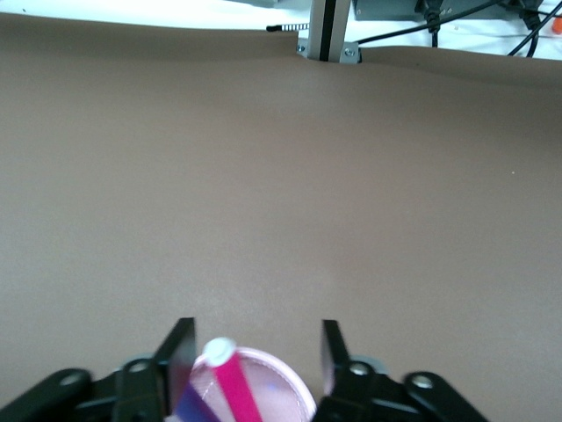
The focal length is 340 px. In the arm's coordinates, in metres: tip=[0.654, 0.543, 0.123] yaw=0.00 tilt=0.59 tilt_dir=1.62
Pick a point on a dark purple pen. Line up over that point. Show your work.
Dark purple pen: pixel (195, 406)
Where the gripper would land: (274, 356)
Gap right in the picture ~ -0.039 m
Gap up in the picture ~ -0.031 m
Picture right, in the arm's axes = (cos(yaw), sin(yaw)) = (cos(0.00), sin(0.00)) = (1.000, 0.000)
Picture up, in the arm's axes = (-sin(yaw), cos(yaw)) = (0.000, 1.000)
Move = gap right * picture right + gap up * picture up = -0.039 * (1.000, 0.000) + (-0.031) * (0.000, 1.000) = (-0.039, -0.031) m
Target = tip + move = (0.654, 0.543) + (-0.039, -0.031) = (0.615, 0.512) m
Length of the move = sqrt((-0.039)**2 + (-0.031)**2) = 0.050 m
Lined up to begin with (within 0.02 m)? 0.050 >= 0.02, so no
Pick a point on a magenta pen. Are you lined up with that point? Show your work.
Magenta pen: pixel (236, 387)
Where the gripper would land: (274, 356)
Gap right in the picture ~ -0.013 m
Gap up in the picture ~ -0.022 m
Picture right, in the arm's axes = (cos(yaw), sin(yaw)) = (cos(0.00), sin(0.00)) = (1.000, 0.000)
Picture up, in the arm's axes = (-sin(yaw), cos(yaw)) = (0.000, 1.000)
Move = gap right * picture right + gap up * picture up = -0.013 * (1.000, 0.000) + (-0.022) * (0.000, 1.000) = (-0.013, -0.022) m
Target = tip + move = (0.654, 0.543) + (-0.013, -0.022) = (0.641, 0.521) m
Length of the move = sqrt((-0.013)**2 + (-0.022)**2) = 0.026 m
Lined up (within 0.02 m)? 0.026 >= 0.02, so no
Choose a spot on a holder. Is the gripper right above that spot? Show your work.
Holder: pixel (285, 382)
Where the gripper would land: (274, 356)
Gap right in the picture ~ 0.011 m
Gap up in the picture ~ -0.020 m
Picture right, in the arm's axes = (cos(yaw), sin(yaw)) = (cos(0.00), sin(0.00)) = (1.000, 0.000)
Picture up, in the arm's axes = (-sin(yaw), cos(yaw)) = (0.000, 1.000)
Move = gap right * picture right + gap up * picture up = 0.011 * (1.000, 0.000) + (-0.020) * (0.000, 1.000) = (0.011, -0.020) m
Target = tip + move = (0.654, 0.543) + (0.011, -0.020) = (0.665, 0.523) m
Length of the move = sqrt(0.011**2 + (-0.020)**2) = 0.023 m
Lined up (within 0.02 m)? 0.023 >= 0.02, so no
